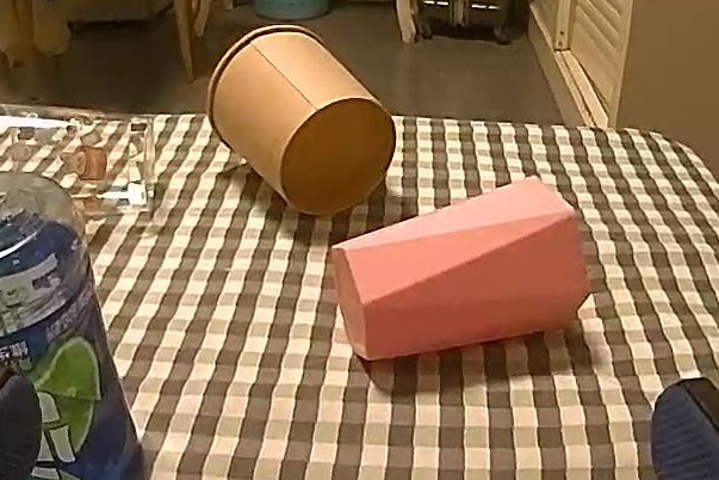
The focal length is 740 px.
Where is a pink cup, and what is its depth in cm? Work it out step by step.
Position in the image: (458, 283)
Edge pixels: (446, 206), (475, 345)
Size in the image = √((475 − 446)² + (345 − 206)²) = 142 px
True size ≈ 5.8 cm
Distance from the camera = focal length × true size ÷ size in the image = 740 × 5.8 ÷ 142 = 30.2 cm
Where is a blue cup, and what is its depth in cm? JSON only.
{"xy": [17, 343], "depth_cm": 18.9}
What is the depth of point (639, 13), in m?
1.123
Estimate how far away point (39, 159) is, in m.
0.374
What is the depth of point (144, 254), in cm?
37.7
